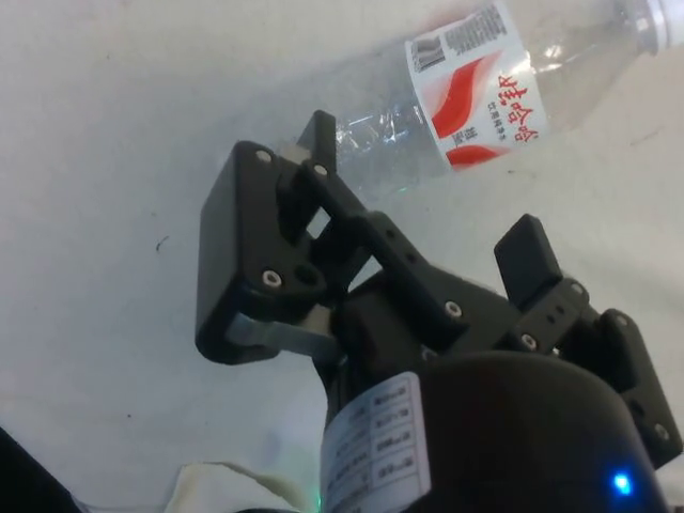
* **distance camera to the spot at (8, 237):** 16.5 inches
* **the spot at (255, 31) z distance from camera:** 12.8 inches
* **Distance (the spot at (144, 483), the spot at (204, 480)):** 2.6 inches
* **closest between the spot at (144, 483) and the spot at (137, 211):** the spot at (137, 211)
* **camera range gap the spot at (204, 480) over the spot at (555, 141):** 10.2 inches
